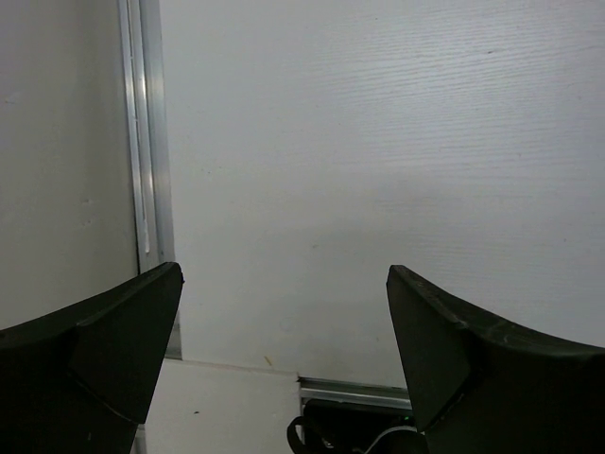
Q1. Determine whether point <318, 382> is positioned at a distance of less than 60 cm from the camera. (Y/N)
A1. Y.

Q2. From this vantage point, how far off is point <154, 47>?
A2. 38.3 cm.

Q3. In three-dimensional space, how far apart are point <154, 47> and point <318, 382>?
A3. 38.2 cm.

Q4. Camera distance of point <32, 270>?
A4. 33.9 cm.

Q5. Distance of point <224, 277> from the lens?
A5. 38.4 cm.

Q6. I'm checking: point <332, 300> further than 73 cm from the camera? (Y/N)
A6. N.

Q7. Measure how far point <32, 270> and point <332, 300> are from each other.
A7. 28.0 cm.

